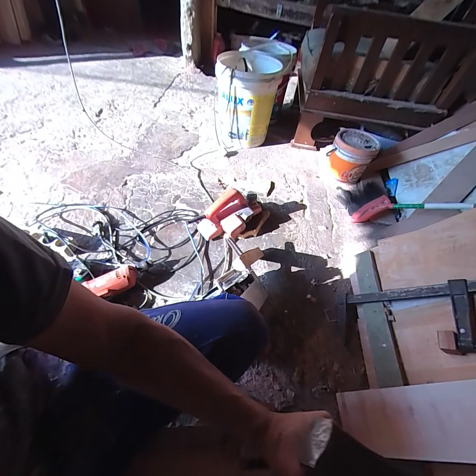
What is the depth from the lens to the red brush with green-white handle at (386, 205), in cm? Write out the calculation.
Opposite edges: (351, 219), (475, 204)
Physical size across the line of sight ≈ 51.9 cm
Apparent size = √((475 − 351)² + (219 − 204)²) = 125 px
Focal length ≈ 240 px
Distance = focal length × physical size ÷ apparent size = 240 × 51.9 ÷ 125 = 99.6 cm
